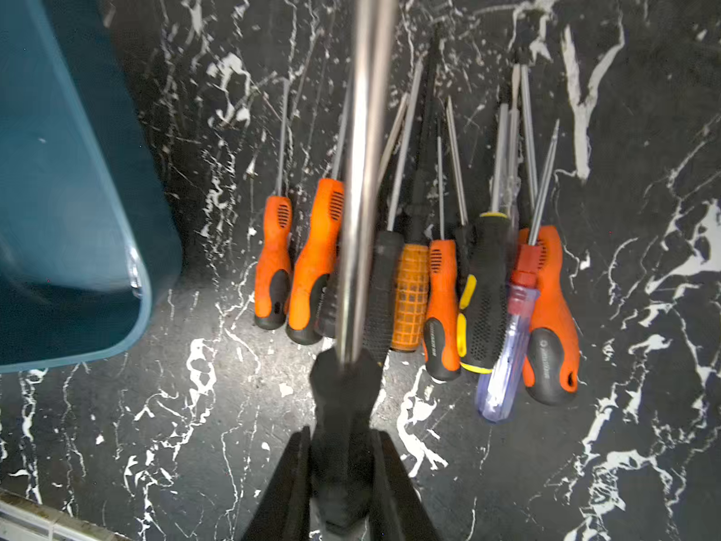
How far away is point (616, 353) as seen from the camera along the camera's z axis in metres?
0.206

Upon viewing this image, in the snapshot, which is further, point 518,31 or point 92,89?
point 518,31

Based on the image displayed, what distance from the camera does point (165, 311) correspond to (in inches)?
9.08

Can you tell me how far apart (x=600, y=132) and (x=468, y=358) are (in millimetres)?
147

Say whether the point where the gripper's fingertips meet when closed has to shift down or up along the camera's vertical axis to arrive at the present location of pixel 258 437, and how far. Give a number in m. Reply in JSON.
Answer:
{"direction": "down", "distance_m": 0.075}

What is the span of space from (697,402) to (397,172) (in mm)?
236

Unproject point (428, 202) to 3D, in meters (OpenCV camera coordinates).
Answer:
(0.044, -0.042, 0.203)

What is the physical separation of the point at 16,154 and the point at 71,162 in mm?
38

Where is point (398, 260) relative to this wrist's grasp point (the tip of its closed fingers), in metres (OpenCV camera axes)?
(0.027, -0.057, 0.087)

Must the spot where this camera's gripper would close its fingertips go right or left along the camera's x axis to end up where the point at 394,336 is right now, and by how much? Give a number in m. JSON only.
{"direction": "right", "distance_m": 0.026}

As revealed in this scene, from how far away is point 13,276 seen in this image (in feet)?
0.699

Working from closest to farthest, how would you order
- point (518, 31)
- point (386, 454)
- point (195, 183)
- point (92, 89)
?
point (386, 454) → point (92, 89) → point (518, 31) → point (195, 183)

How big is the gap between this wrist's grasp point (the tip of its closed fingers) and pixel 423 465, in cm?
16.7

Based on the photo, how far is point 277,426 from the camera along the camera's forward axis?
0.236 metres

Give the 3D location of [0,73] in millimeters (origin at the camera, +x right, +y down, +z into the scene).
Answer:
(-236, -120, 185)

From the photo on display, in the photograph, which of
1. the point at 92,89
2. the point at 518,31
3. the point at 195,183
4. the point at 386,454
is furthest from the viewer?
the point at 195,183

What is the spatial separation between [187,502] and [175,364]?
12.1 centimetres

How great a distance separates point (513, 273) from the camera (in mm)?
179

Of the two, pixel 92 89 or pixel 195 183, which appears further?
pixel 195 183

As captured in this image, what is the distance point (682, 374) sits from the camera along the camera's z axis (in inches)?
8.02

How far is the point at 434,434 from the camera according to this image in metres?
0.225

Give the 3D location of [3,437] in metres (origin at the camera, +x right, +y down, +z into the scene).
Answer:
(-0.339, 0.147, 0.264)

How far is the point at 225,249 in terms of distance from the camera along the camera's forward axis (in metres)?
0.219

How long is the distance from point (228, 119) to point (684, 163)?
28.2 centimetres

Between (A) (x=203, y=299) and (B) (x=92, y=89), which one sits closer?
(B) (x=92, y=89)

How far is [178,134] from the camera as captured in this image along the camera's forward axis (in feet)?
0.687

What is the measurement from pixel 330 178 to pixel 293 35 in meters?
0.091
